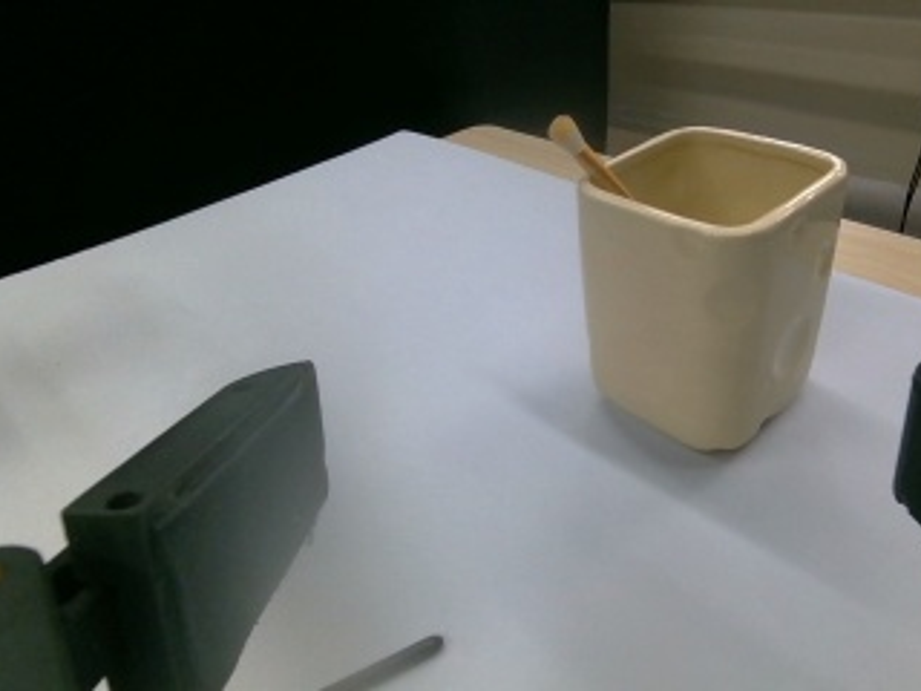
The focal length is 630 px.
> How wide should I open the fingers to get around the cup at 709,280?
10.0 centimeters.
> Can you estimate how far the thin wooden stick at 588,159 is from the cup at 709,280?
6.7 centimeters.
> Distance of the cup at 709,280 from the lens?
21.0 centimeters.
